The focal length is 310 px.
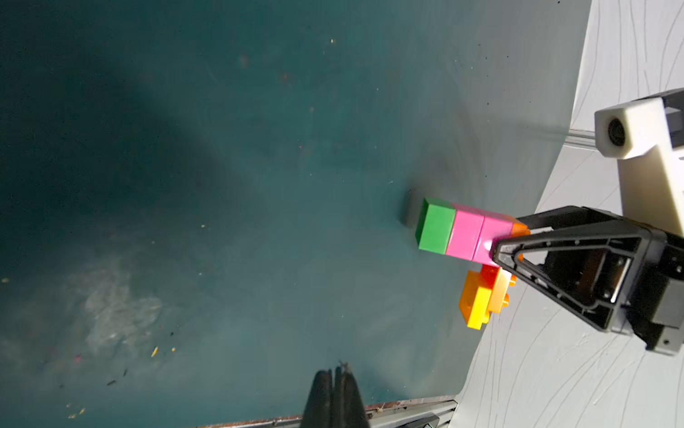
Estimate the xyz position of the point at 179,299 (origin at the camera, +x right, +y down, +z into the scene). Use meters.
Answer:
(-0.063, 0.031, 0.117)

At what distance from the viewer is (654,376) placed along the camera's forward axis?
2.022ft

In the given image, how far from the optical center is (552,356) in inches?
27.14

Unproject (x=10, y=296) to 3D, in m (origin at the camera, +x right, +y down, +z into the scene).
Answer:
(-0.089, 0.021, 0.080)

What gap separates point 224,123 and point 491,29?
0.841ft

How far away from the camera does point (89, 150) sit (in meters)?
0.08

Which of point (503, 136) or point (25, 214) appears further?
point (503, 136)

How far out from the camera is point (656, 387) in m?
0.61

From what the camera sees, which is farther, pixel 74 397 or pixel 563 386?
pixel 563 386

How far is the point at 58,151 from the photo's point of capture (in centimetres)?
7.9

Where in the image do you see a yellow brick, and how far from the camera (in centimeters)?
[477, 308], 22.8 centimeters

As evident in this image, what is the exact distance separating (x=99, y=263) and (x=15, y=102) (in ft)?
0.15

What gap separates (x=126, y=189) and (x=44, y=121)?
24 millimetres

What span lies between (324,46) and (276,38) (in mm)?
26

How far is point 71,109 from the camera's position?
0.08 meters

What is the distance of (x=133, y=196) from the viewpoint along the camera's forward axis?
0.10 metres

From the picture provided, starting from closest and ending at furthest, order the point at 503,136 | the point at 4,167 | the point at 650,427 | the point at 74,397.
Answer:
the point at 4,167
the point at 74,397
the point at 503,136
the point at 650,427

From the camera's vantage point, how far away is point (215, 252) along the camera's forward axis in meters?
0.12
